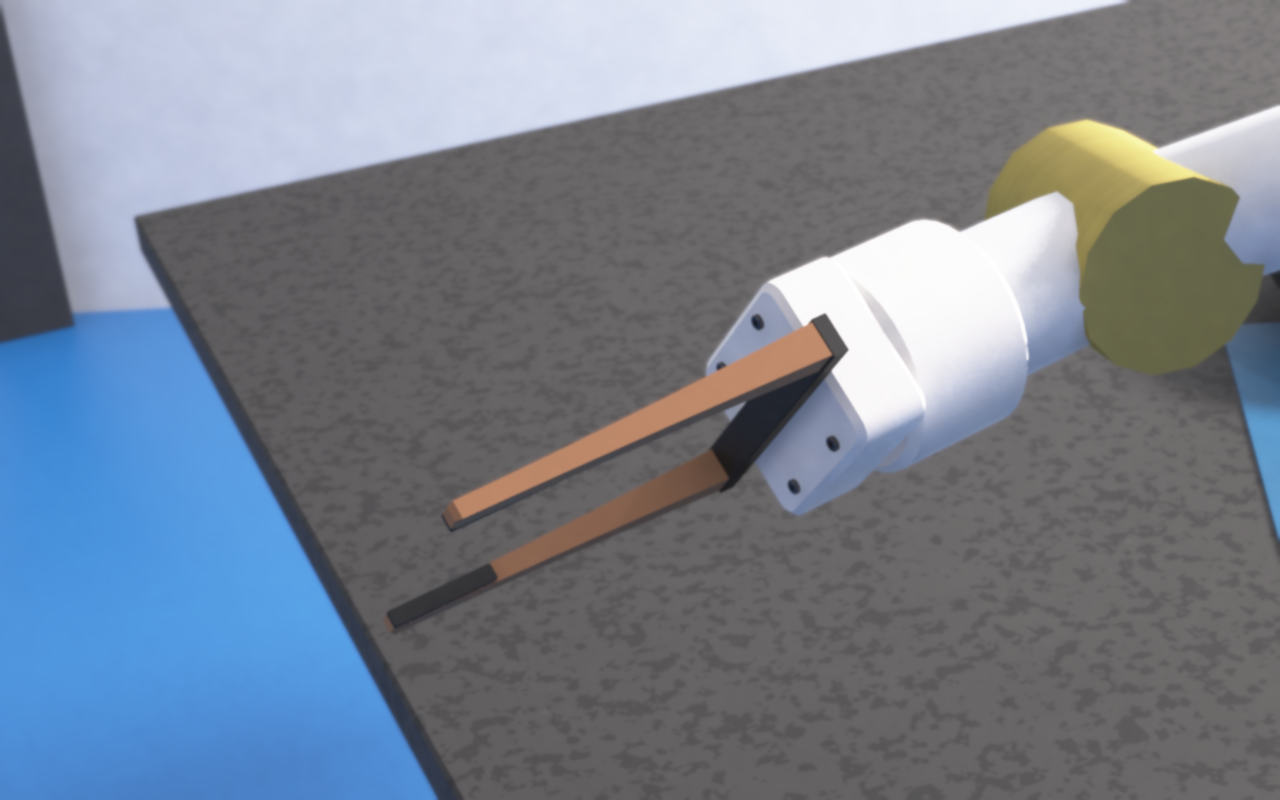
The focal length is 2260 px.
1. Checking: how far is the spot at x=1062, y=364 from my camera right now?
Around 116.7 cm.
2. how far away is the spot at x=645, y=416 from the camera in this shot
Around 61.8 cm.
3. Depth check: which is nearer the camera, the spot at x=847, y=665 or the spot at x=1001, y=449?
The spot at x=847, y=665.
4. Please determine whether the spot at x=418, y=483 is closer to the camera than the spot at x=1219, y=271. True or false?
False.
